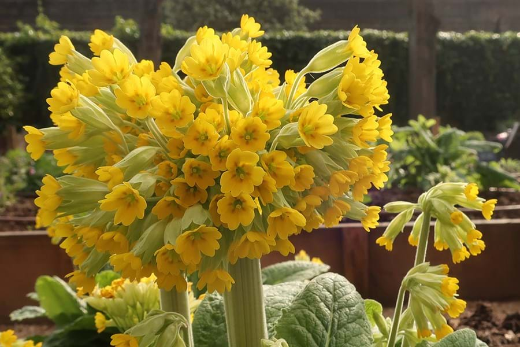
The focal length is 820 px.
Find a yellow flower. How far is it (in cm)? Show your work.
Location: (241, 173)
Opposite edges: (232, 195), (250, 151)
Size in the image = sqrt((250 - 232)^2 + (195 - 151)^2) = 48 px
Real size ≈ 1.4 cm
Distance = focal length * real size / size in the image = 820 * 1.4 / 48 = 23.9 cm
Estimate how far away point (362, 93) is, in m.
0.26
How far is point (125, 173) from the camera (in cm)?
25.9
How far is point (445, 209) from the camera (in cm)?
31.9
